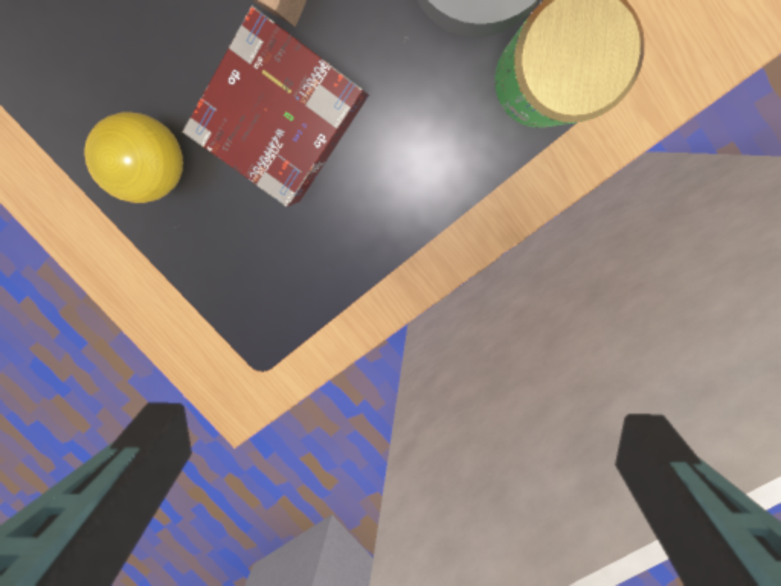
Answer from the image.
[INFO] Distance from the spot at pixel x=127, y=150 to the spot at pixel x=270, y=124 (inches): 4.2
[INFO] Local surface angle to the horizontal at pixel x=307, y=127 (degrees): 0
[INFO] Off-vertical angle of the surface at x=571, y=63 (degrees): 90
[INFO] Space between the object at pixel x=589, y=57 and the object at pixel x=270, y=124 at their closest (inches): 3.9
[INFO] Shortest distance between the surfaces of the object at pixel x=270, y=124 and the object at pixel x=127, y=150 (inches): 0.5
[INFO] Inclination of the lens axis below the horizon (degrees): 73
